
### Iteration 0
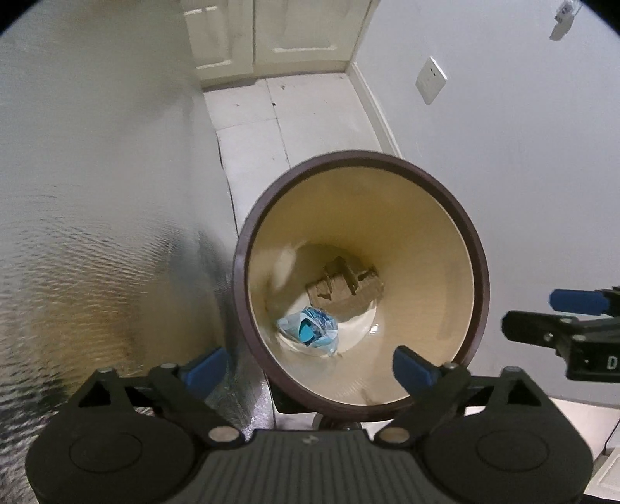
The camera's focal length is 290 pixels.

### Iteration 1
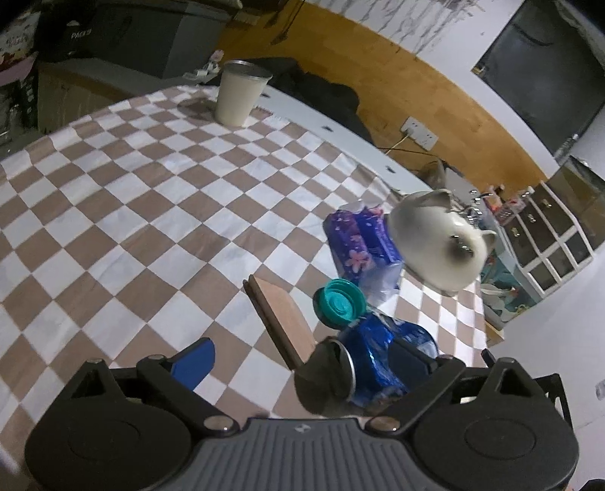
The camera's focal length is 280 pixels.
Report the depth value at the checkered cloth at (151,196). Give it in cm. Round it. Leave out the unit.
26
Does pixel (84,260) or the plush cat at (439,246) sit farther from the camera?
plush cat at (439,246)
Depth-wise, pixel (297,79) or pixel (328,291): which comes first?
pixel (328,291)
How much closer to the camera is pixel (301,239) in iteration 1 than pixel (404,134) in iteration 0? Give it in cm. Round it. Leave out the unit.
39
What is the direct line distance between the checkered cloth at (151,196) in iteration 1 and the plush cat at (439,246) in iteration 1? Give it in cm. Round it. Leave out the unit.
37
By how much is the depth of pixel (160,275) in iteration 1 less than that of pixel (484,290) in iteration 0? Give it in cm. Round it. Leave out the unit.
4
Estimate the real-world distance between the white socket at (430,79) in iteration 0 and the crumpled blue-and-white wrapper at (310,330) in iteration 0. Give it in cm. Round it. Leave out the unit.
64
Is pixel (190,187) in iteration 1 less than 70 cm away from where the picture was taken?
Yes
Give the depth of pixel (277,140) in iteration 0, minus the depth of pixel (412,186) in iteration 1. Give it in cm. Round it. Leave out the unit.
18
